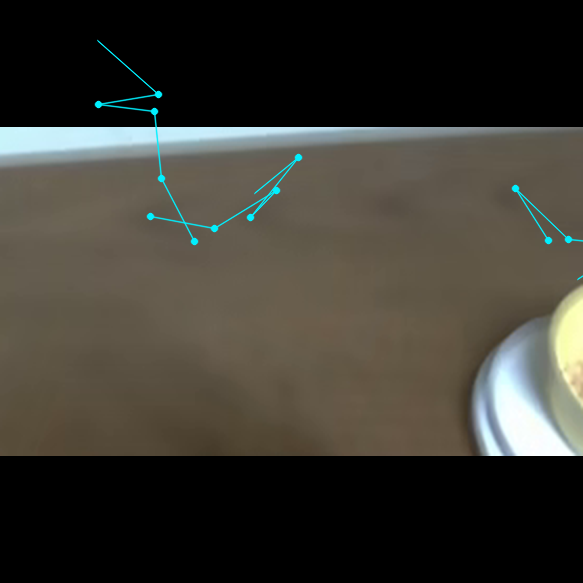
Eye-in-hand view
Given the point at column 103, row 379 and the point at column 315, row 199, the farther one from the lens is the point at column 315, row 199.
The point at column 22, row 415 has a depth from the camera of 41.1 centimeters.
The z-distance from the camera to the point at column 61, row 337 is 45.6 centimeters.
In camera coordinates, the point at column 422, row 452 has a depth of 40.8 centimeters.
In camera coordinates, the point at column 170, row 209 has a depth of 55.6 centimeters.
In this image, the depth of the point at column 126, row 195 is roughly 56.8 centimeters.
